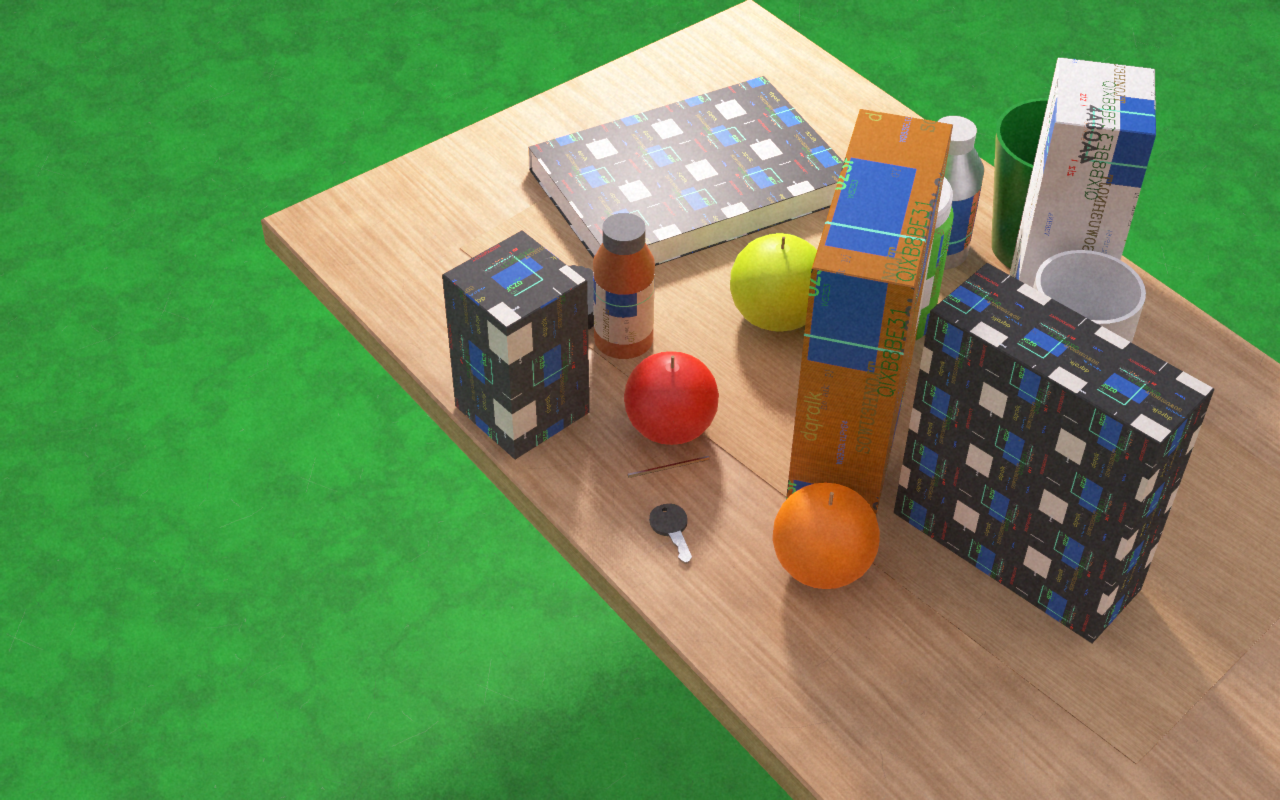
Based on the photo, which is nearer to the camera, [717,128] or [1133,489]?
[1133,489]

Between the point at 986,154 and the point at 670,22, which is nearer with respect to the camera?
the point at 986,154

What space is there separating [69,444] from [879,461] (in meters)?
1.261

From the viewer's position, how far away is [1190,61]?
2.598 m

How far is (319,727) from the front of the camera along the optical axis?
177.1 cm

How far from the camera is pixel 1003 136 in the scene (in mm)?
1282

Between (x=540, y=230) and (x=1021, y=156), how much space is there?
0.377 meters

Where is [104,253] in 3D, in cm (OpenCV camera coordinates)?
(-71.4, -19.5, 227.5)

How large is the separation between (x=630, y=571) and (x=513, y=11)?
1.730 metres

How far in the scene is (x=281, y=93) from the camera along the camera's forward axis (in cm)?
252.2

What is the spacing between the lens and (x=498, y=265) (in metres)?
1.126

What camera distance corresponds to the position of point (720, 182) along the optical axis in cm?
134.7

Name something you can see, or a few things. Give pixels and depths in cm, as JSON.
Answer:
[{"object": "box", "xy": [518, 342], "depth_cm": 110.3}, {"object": "bottle", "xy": [623, 288], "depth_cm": 119.5}]

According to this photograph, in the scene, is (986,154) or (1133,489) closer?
(1133,489)

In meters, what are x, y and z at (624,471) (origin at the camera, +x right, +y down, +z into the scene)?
(-0.011, 0.049, 1.172)

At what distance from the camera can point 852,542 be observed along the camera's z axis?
1.062 m

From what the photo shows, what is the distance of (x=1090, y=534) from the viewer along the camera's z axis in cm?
101.9

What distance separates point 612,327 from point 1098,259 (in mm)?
341
